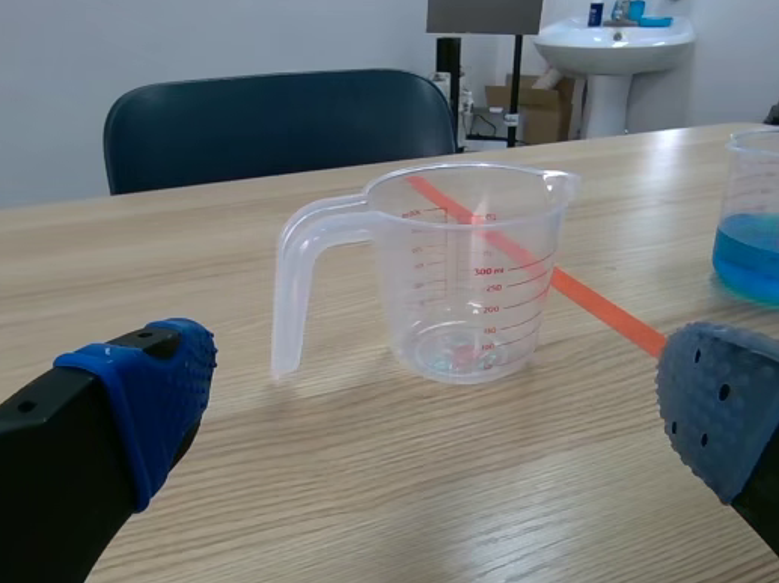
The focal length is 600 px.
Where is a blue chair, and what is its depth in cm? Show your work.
Pixel: (270, 128)
Edge pixels: (102, 143), (448, 102)
Apparent size = sqrt((448 - 102)^2 + (143 - 102)^2) = 348 px
Real size: about 42.4 cm
Depth = focal length * real size / apparent size = 600 * 42.4 / 348 = 73.1 cm
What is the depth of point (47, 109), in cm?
115.7
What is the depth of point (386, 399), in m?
0.280
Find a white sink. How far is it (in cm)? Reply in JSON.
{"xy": [612, 41], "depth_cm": 171.2}
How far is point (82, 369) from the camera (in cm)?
8.7
